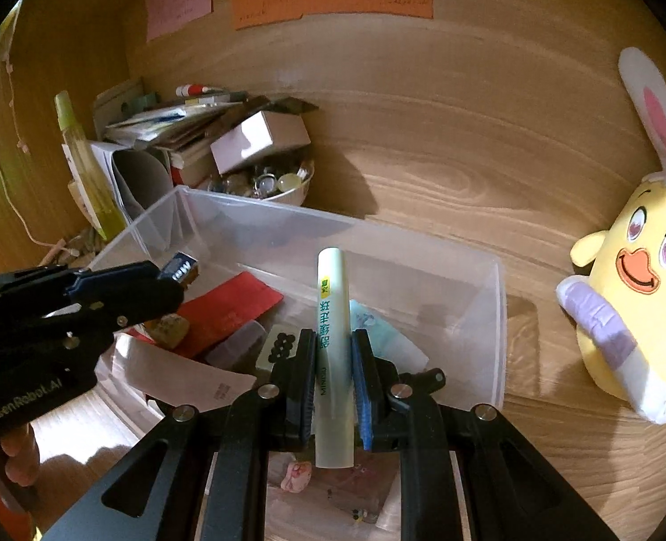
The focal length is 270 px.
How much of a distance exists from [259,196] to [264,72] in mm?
145

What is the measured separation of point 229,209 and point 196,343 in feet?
0.331

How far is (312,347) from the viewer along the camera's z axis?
0.351 feet

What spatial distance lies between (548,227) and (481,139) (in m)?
0.112

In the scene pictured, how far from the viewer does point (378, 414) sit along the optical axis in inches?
2.80

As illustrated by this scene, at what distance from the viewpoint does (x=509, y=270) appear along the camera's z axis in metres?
0.235

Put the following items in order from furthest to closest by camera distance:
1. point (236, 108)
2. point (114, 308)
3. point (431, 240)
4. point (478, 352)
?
1. point (236, 108)
2. point (431, 240)
3. point (478, 352)
4. point (114, 308)

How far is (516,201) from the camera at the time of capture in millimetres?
214

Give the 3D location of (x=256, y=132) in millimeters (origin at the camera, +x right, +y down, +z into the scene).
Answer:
(-65, -119, 208)

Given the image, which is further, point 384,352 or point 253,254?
point 253,254

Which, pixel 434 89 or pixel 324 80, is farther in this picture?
pixel 324 80

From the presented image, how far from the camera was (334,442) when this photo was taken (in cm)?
9.3

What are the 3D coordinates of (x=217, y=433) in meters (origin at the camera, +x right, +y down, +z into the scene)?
(-0.033, 0.047, 0.064)

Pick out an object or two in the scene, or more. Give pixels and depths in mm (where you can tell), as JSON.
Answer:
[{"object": "pale green tube", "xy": [333, 354], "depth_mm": 111}, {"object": "clear plastic bin", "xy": [495, 313]}, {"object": "wooden desk", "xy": [537, 439], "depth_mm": 123}, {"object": "yellow bunny plush", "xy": [637, 296]}]

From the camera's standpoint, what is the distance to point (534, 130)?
16.3 centimetres

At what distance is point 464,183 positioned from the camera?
0.756ft

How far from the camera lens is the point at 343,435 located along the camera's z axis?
0.309 ft

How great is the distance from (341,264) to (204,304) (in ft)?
0.405
